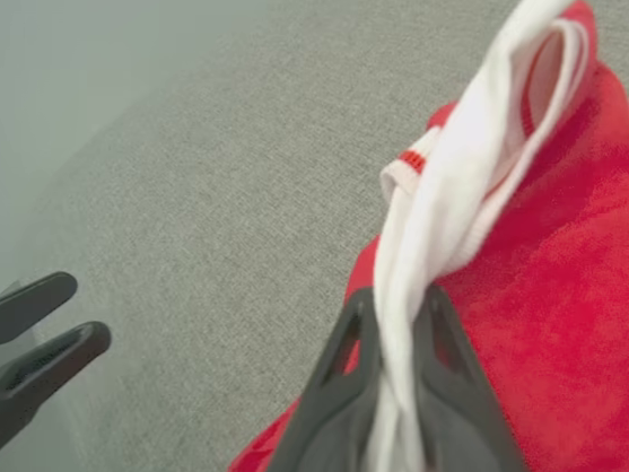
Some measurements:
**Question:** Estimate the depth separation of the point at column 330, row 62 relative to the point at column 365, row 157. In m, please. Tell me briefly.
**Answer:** By about 0.078 metres.

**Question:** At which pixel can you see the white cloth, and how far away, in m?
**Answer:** column 445, row 225, 0.099 metres

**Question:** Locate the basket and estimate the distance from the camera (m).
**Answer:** I'd need a view that shows the basket, and this one doesn't.

